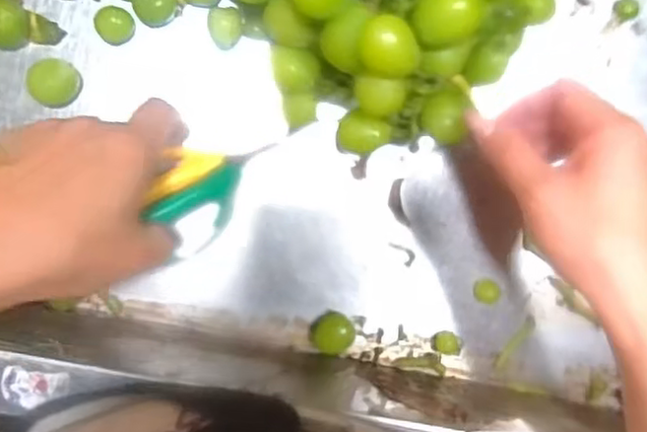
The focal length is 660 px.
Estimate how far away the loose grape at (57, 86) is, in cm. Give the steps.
Edges: (25, 83), (82, 83)
Physical size: about 3.3 cm
Size in pixels = 82 - 25 = 57 px
Distance = focal length * physical size / size in pixels = 660 * 3.3 / 57 = 38.2 cm
